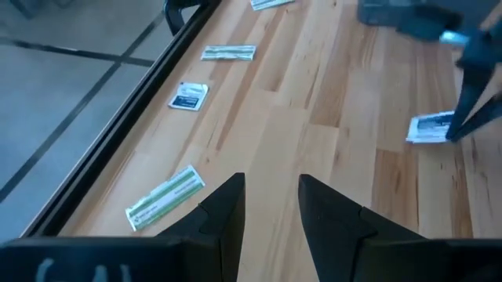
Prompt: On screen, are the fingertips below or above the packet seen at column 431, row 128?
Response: The fingertips appear below the packet seen at column 431, row 128 in the picture.

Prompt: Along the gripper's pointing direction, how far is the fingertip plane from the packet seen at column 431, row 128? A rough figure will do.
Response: Estimated 18 cm.

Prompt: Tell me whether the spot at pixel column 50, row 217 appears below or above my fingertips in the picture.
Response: In the picture, the spot at pixel column 50, row 217 is below the fingertips.

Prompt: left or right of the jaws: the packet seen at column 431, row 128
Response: Going by the photo, right.

